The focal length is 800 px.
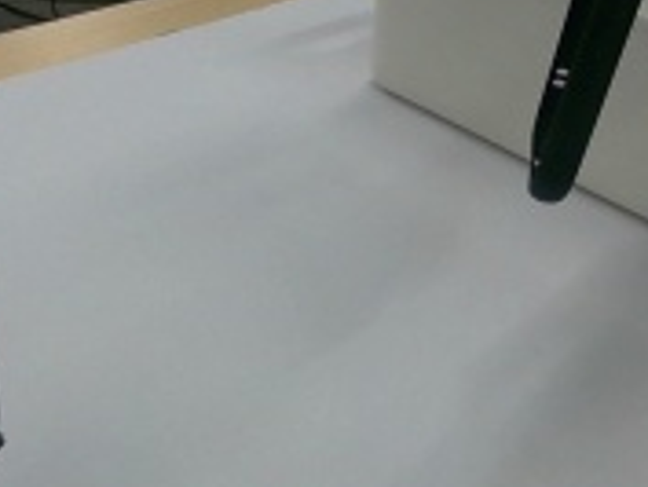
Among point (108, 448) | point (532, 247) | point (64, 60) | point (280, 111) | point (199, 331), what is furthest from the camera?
point (64, 60)

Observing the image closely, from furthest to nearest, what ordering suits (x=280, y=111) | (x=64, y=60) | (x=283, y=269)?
1. (x=64, y=60)
2. (x=280, y=111)
3. (x=283, y=269)

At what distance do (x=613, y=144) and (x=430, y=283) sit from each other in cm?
11.9

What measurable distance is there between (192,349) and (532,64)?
0.217 m

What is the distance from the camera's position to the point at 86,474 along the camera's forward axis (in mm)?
244

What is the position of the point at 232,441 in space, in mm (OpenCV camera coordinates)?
(-30, 64, 260)

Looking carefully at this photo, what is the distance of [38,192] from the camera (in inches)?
13.99

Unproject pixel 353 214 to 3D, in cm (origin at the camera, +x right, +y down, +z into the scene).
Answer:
(1.3, -1.4, 37.1)

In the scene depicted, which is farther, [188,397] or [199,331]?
[199,331]

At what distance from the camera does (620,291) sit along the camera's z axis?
348 millimetres

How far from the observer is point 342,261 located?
0.342m

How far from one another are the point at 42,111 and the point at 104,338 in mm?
173

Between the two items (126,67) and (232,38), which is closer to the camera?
(126,67)

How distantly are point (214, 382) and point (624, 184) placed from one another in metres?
0.225

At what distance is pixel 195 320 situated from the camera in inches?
11.94

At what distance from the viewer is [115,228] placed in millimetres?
342

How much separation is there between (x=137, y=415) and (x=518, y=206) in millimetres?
215

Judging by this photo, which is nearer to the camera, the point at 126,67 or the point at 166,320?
the point at 166,320

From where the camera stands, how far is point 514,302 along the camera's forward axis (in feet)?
1.094

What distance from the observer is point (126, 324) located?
0.296 m

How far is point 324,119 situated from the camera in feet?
1.442

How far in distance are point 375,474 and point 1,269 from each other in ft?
0.546

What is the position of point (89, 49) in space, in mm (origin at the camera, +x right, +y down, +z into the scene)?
(-153, -127, 514)
